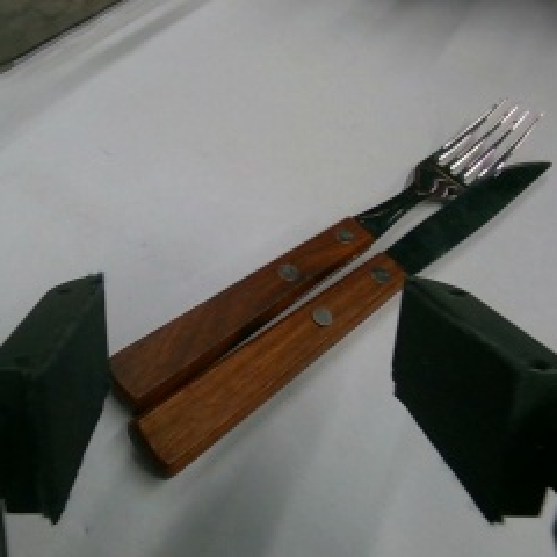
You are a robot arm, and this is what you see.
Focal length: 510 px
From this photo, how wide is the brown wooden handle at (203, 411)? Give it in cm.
The brown wooden handle at (203, 411): about 1.5cm.

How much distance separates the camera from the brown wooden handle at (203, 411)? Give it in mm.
It's about 124mm away.

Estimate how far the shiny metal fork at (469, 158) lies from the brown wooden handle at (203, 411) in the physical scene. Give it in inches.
Roughly 6.7in in a straight line.

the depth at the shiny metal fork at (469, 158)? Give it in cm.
Approximately 21.7cm.

